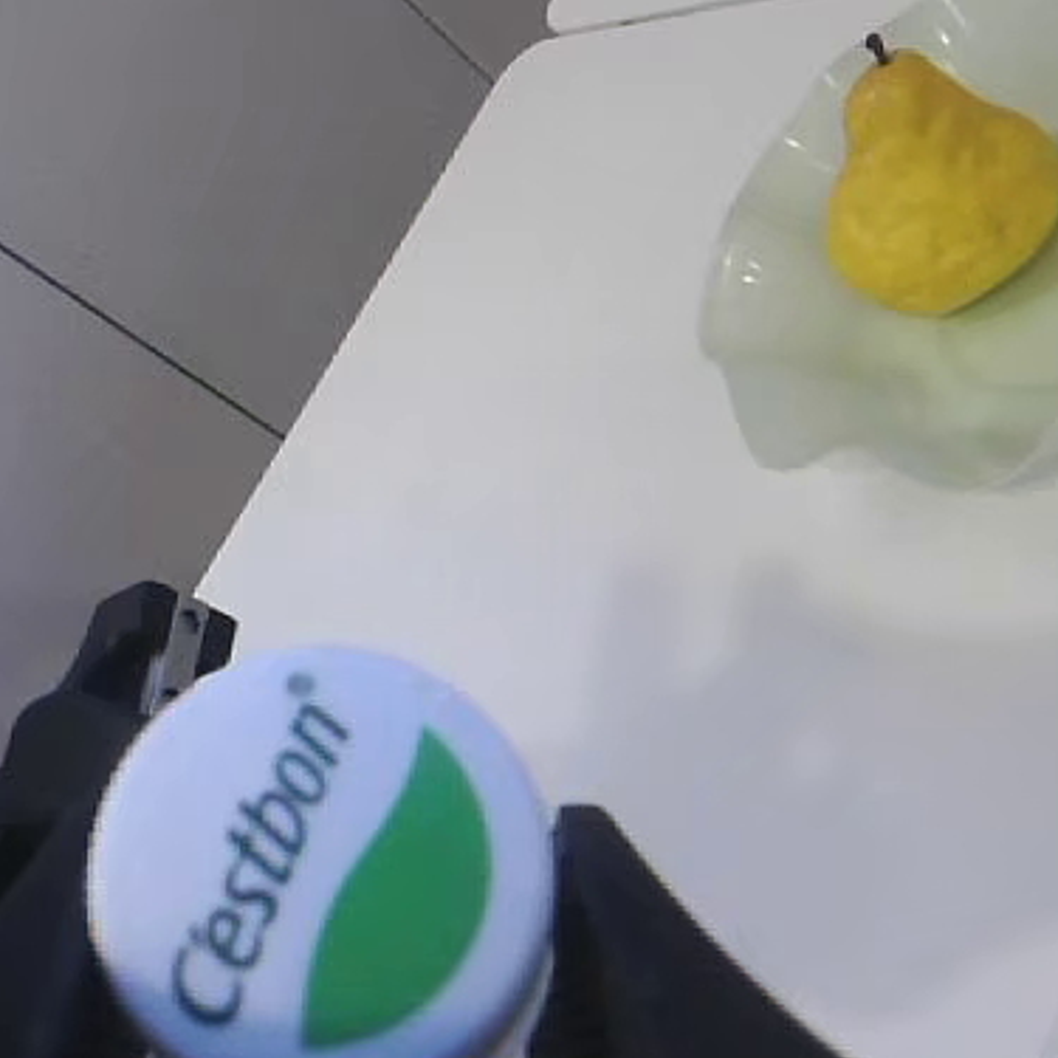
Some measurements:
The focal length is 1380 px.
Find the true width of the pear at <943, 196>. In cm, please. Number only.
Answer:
7.1
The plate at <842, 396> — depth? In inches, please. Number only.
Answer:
18.9
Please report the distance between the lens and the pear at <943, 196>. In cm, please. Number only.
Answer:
45.6
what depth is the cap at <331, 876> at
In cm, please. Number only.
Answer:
9.3
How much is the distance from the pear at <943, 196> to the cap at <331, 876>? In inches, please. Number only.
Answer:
17.2
